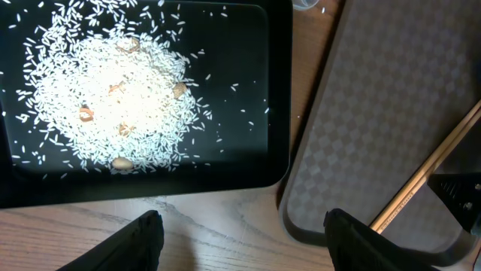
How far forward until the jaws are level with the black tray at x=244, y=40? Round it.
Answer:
19 cm
